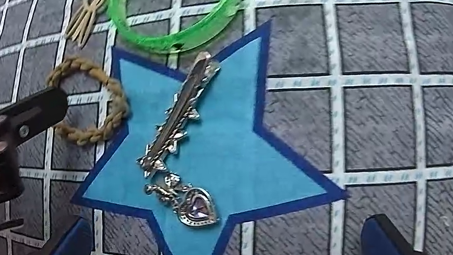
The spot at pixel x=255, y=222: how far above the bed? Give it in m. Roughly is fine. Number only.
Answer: 0.00
